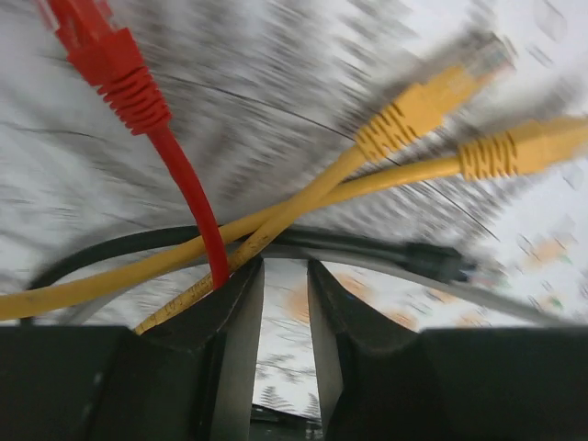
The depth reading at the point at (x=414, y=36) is 3.7 inches.
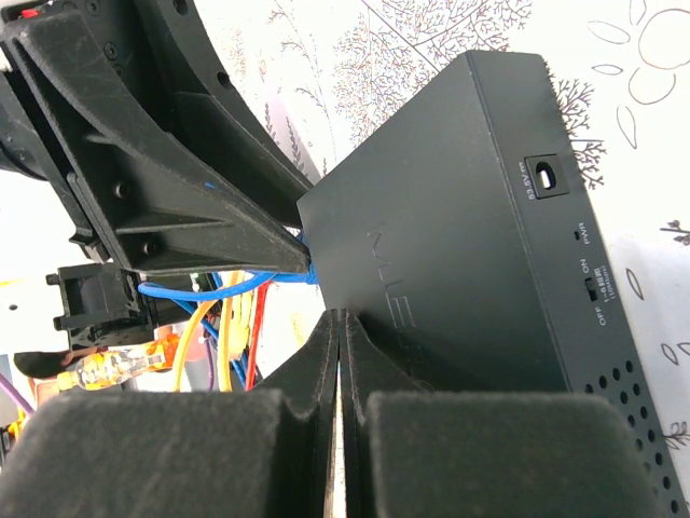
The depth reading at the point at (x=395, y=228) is 4.7 inches.
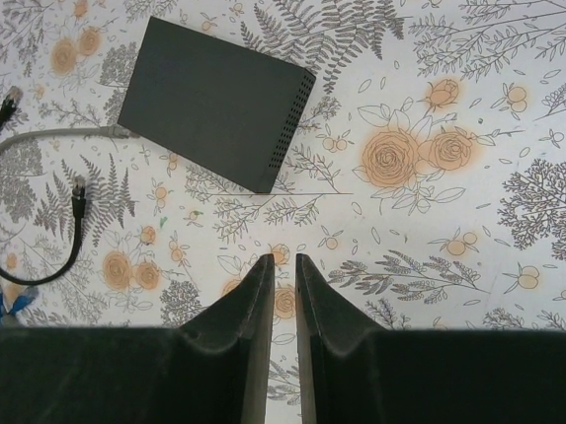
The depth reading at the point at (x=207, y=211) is 13.6 inches.
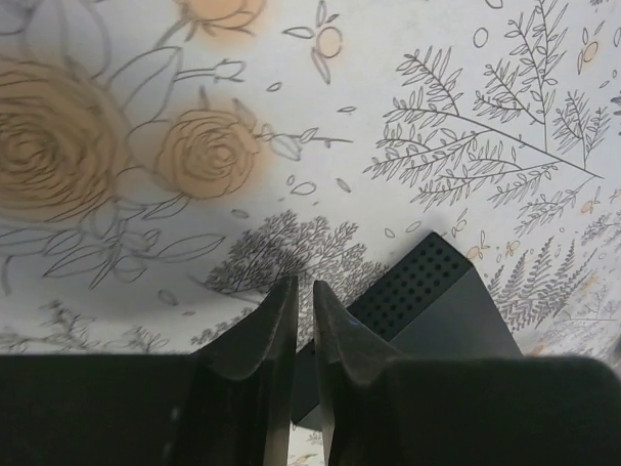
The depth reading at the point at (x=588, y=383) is 1.2 inches.
